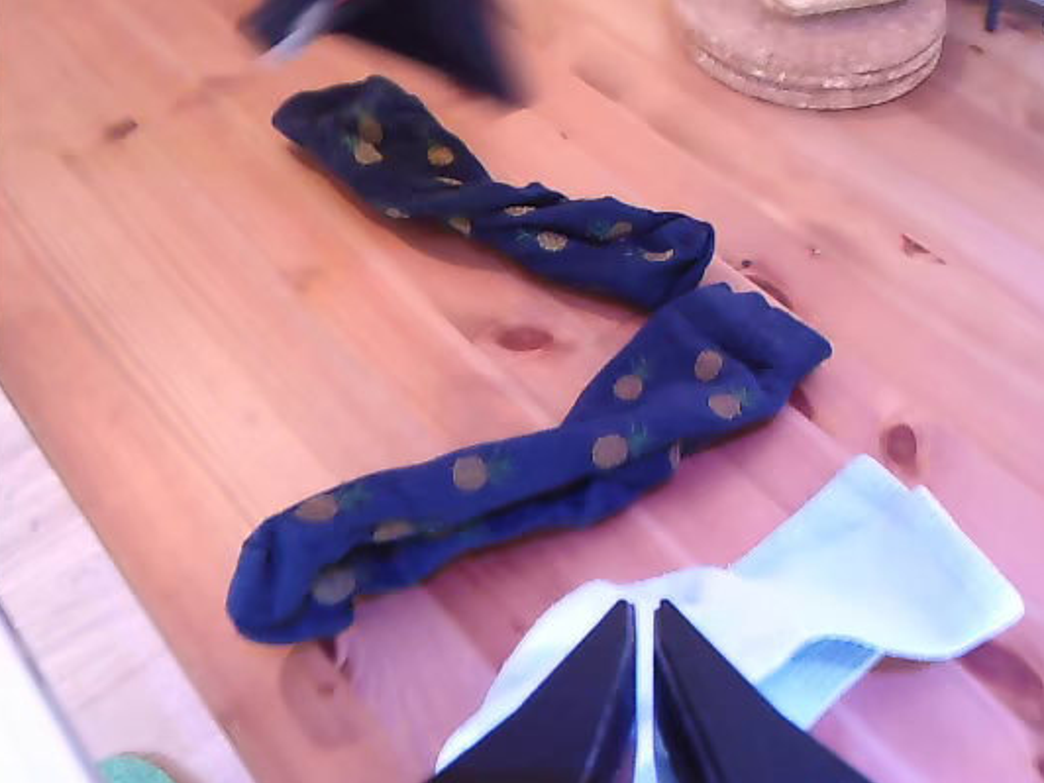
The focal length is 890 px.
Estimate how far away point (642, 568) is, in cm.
37.1
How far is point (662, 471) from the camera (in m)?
0.383
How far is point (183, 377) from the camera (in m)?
0.417
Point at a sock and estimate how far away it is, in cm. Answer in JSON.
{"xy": [715, 364], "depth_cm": 41.0}
